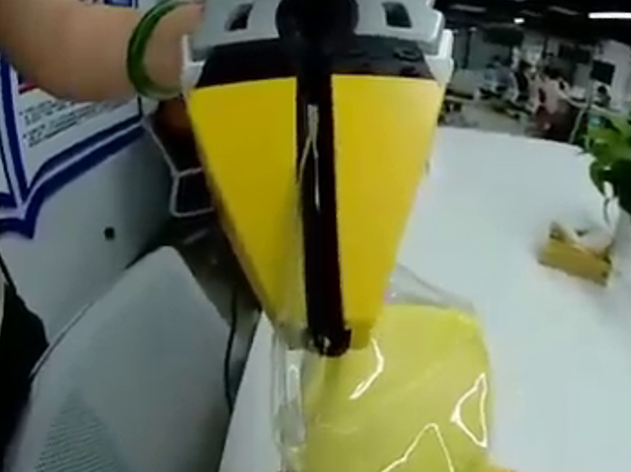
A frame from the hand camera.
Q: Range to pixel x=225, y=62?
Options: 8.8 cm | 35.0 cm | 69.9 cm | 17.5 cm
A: 8.8 cm
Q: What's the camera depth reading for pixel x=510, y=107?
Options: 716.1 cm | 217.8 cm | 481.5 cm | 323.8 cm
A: 481.5 cm
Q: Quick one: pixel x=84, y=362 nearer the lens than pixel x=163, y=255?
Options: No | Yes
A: Yes
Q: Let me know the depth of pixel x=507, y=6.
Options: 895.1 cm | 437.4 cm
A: 437.4 cm
